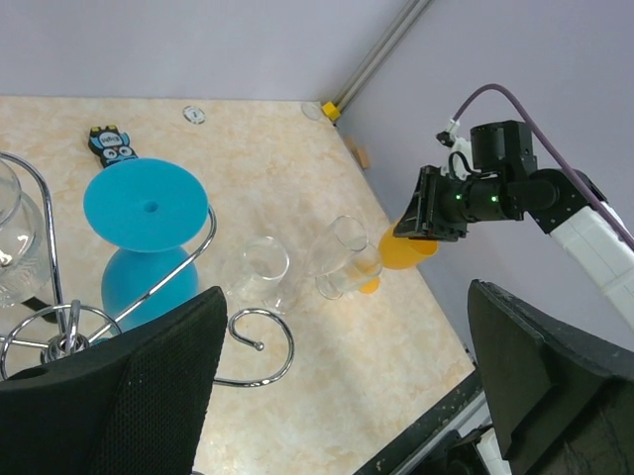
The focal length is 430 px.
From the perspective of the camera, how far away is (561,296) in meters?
0.770

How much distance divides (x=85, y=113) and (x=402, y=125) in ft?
2.018

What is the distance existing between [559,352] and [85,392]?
0.284 ft

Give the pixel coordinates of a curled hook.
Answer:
[289,343]

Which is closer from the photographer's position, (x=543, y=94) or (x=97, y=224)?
(x=97, y=224)

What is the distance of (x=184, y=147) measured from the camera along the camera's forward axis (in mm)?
761

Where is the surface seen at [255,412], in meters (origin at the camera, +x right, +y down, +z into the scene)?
(-0.084, 0.241, 0.597)

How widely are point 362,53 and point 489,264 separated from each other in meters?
0.538

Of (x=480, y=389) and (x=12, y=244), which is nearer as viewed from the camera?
(x=12, y=244)

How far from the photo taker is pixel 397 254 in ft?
2.334

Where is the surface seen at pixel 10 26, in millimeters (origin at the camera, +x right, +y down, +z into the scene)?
(-385, -266, 568)

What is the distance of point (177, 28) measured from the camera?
0.676 meters

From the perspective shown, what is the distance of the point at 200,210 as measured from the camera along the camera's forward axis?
11.78 inches

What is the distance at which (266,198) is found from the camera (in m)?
0.799

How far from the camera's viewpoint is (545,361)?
87mm

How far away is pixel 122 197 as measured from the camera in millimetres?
290

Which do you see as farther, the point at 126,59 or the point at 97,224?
the point at 126,59
